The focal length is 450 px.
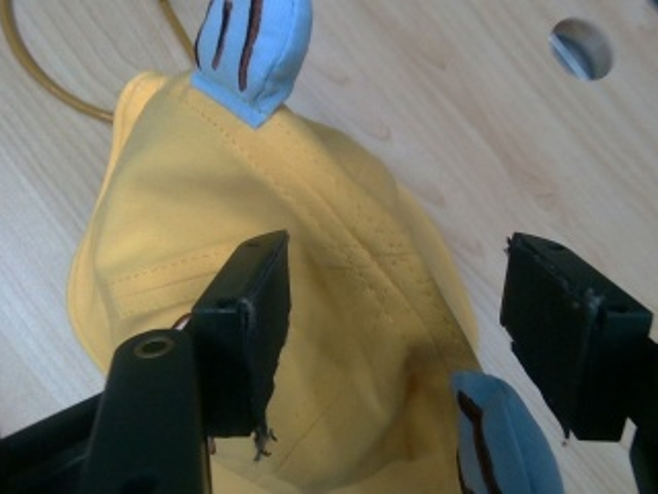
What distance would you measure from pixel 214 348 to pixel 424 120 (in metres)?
0.23

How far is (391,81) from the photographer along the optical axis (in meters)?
0.27

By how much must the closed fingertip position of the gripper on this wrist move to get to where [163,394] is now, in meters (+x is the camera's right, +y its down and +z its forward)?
(-0.036, 0.013, -0.053)

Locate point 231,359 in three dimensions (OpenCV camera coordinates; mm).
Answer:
(-15, 18, 71)

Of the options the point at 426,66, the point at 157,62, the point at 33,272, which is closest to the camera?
the point at 33,272

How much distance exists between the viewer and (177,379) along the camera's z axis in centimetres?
6.1

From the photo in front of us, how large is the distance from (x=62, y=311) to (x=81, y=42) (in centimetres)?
14.3

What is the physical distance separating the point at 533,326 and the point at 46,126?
0.24m

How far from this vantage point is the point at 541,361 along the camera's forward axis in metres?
0.08

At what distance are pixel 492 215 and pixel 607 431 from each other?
0.667ft

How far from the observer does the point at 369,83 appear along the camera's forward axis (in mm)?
268

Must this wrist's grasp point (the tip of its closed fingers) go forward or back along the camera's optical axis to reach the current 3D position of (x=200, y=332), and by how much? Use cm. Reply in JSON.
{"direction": "back", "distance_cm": 4.1}

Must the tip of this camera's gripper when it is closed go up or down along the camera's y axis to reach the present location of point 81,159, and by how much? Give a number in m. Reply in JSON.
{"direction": "up", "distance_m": 0.050}

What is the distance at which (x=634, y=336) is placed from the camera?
6.7 cm

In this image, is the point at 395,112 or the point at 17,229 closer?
the point at 17,229

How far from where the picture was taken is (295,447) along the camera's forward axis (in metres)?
0.13

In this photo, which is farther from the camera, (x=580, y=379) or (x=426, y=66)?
(x=426, y=66)

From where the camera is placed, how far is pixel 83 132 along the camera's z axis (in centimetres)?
23.3

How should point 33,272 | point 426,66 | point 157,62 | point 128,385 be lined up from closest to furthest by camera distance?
point 128,385, point 33,272, point 157,62, point 426,66

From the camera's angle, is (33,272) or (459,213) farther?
(459,213)

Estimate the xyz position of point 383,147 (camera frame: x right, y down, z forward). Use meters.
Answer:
(0.032, -0.058, 0.260)

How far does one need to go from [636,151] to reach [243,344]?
1.063ft

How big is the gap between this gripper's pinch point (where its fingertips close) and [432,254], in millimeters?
140

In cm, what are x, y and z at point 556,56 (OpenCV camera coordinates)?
(15.7, -13.2, 29.9)

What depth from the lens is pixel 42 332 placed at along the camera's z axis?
8.23 inches

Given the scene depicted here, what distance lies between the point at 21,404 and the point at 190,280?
0.13 m

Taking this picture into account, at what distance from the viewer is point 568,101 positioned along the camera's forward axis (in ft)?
0.95
